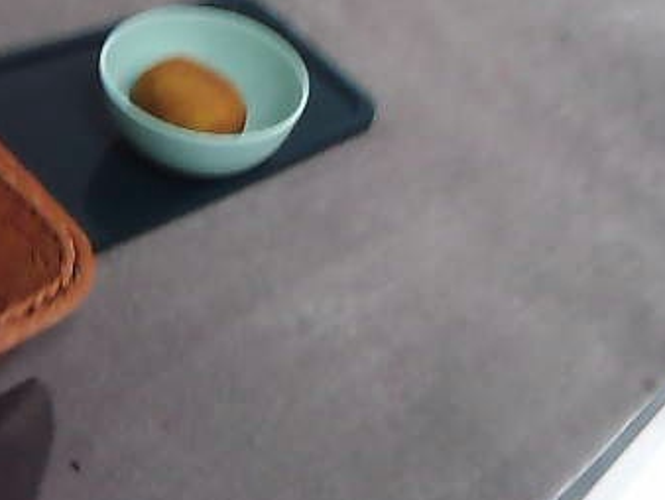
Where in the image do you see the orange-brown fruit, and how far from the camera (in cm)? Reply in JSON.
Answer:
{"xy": [189, 95], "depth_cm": 52.6}

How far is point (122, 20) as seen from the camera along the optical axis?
62.6 cm

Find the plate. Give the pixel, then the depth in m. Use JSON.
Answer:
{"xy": [40, 115], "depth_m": 0.545}

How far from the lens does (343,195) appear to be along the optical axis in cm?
56.7

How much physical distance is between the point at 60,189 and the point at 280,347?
15.4cm

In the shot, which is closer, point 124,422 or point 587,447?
point 124,422

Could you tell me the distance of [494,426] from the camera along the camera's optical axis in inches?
18.90

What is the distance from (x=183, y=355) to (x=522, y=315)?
203 millimetres

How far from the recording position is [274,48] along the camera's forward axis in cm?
56.8

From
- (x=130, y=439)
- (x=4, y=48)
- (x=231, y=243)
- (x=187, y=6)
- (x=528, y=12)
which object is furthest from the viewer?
(x=528, y=12)

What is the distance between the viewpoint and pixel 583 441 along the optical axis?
0.49m

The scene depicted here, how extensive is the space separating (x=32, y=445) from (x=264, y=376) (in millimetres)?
348

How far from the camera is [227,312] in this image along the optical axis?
488 millimetres

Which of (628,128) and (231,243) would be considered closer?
(231,243)

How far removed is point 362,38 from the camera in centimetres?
68.3

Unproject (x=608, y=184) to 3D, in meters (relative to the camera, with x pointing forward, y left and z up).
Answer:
(0.639, -0.201, 0.048)

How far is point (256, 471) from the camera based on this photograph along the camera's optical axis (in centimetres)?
43.2

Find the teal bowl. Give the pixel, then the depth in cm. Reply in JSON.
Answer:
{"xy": [258, 115], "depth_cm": 57.1}

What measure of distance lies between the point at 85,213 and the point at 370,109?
0.21 meters

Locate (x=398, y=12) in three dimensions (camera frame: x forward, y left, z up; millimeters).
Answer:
(718, -54, 194)
